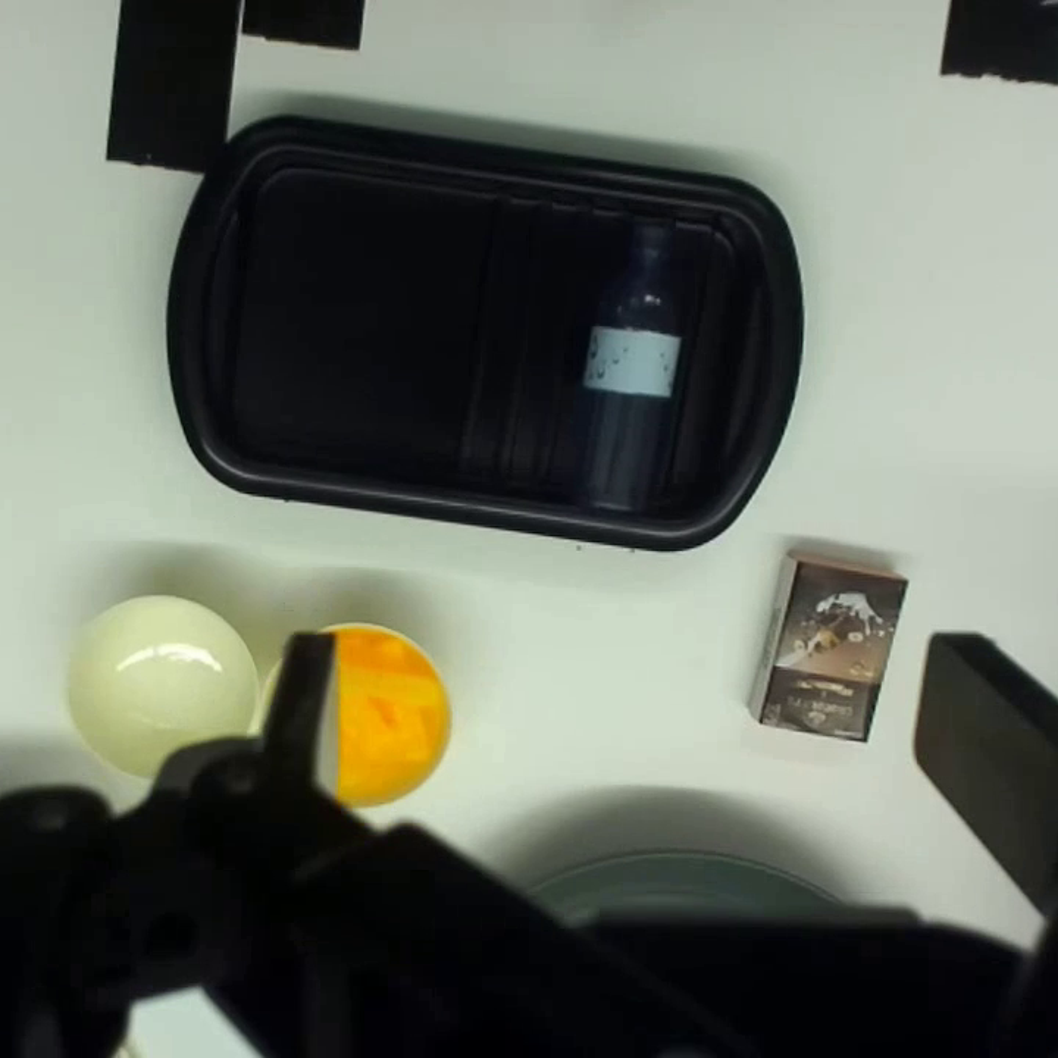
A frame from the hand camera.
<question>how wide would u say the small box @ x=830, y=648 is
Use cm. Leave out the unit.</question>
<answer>5.1</answer>
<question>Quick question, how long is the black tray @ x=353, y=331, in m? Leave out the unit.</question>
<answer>0.260</answer>
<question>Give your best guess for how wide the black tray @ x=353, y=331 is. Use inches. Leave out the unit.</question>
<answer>6.0</answer>
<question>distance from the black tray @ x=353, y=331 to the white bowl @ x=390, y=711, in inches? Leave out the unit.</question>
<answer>6.5</answer>
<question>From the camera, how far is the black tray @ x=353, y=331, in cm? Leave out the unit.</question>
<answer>46.7</answer>
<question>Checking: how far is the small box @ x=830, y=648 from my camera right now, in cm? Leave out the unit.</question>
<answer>47.1</answer>
